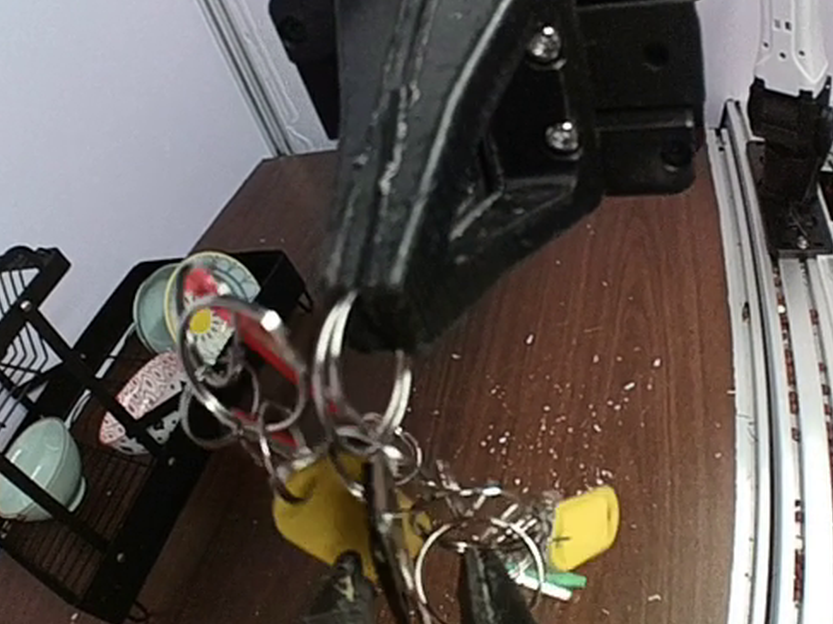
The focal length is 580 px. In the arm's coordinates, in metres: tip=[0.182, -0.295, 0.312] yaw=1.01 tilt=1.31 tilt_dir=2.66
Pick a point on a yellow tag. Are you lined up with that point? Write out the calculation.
Yellow tag: pixel (329, 525)
Going straight down, the gripper lands at: (417, 572)
Offset right in the picture ≈ -0.015 m
Offset up in the picture ≈ 0.009 m
Picture right, in the arm's axes = (cos(yaw), sin(yaw)) = (cos(1.01), sin(1.01)) = (0.532, 0.847)
Picture up, in the arm's axes = (-sin(yaw), cos(yaw)) = (-0.847, 0.532)
Move = offset right × picture right + offset up × picture up = -0.015 × (0.532, 0.847) + 0.009 × (-0.847, 0.532) = (-0.016, -0.008) m
Goal = tip + move = (0.182, -0.295) + (-0.016, -0.008) = (0.166, -0.303) m
Distance to move = √((-0.016)² + (-0.008)²) = 0.018 m
Lined up (within 0.02 m)? 0.018 < 0.02, so yes
